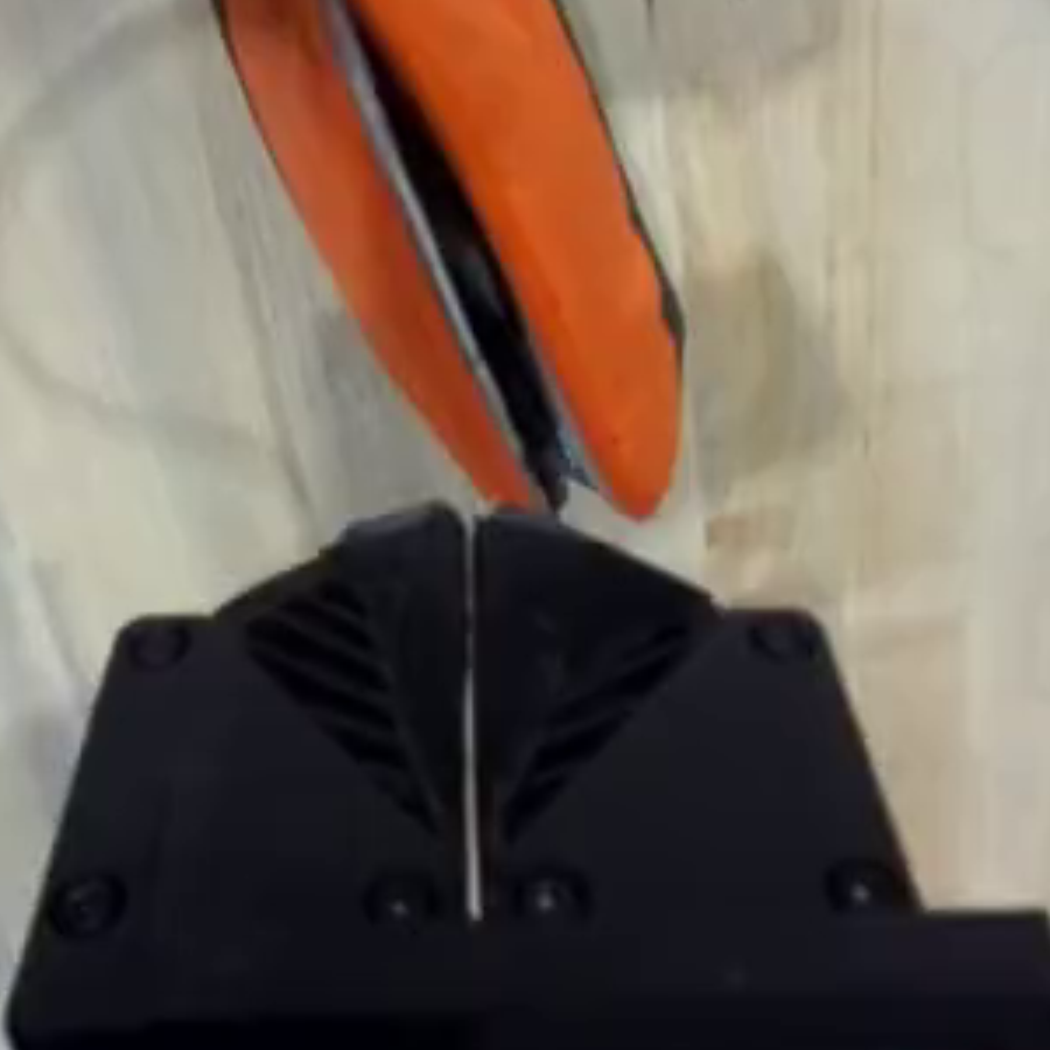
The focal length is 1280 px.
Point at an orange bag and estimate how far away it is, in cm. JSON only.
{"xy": [418, 85], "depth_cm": 28.0}
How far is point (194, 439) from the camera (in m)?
0.413
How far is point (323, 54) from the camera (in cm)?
28.2
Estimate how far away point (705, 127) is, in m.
0.384
